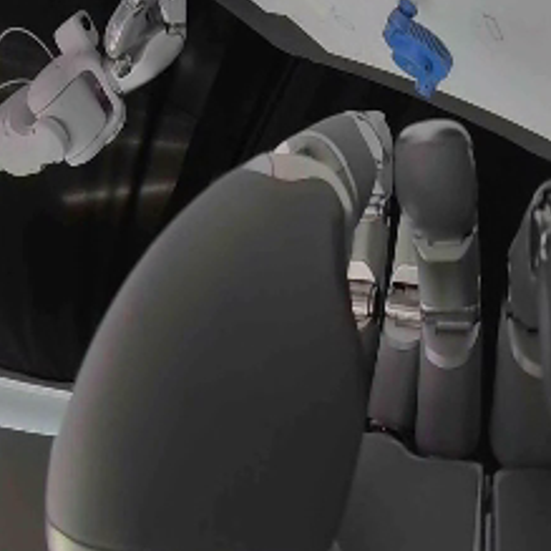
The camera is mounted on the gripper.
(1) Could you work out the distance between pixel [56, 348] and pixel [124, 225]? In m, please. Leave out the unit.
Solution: 0.57
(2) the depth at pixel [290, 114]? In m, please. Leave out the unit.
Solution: 1.06
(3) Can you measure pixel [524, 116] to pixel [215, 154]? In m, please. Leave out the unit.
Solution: 1.12
